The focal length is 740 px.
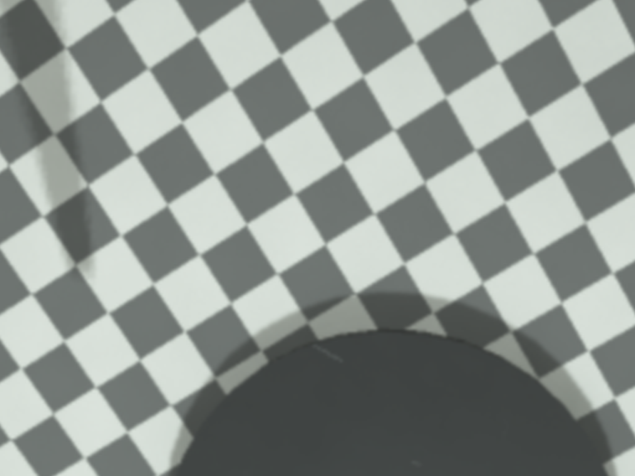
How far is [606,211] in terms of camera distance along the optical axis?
5.48 inches

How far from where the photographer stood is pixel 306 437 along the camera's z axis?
0.143m

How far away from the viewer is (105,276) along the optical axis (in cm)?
15.1

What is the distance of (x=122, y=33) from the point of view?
149 millimetres

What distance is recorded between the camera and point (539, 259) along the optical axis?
0.462 feet

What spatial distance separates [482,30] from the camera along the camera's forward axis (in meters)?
0.141

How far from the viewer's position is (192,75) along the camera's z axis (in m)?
0.148
